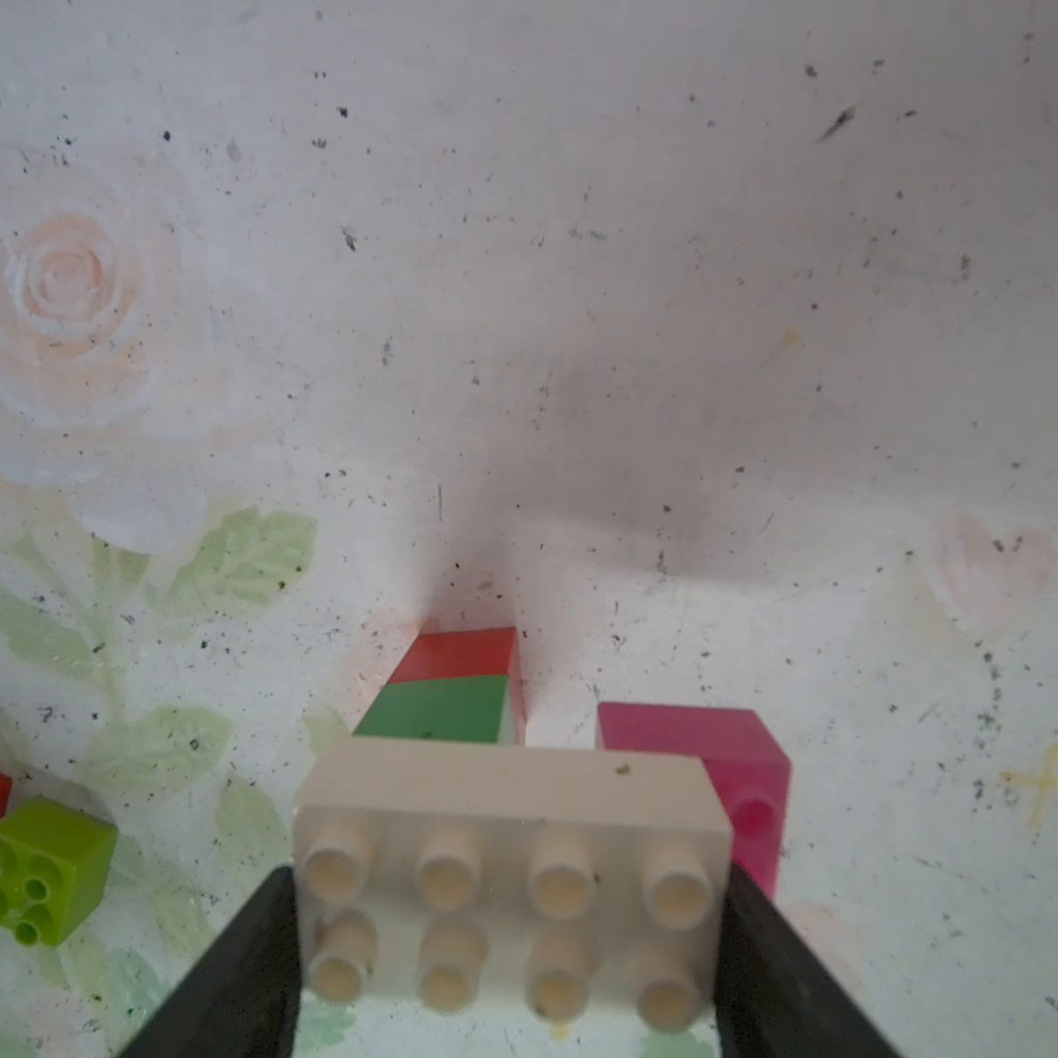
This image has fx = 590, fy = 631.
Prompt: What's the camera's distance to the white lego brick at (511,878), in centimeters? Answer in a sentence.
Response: The camera sees the white lego brick at (511,878) at a depth of 8.1 centimeters.

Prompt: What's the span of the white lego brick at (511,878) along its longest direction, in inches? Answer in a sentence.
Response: A ruler laid along the white lego brick at (511,878) would read about 2.3 inches.

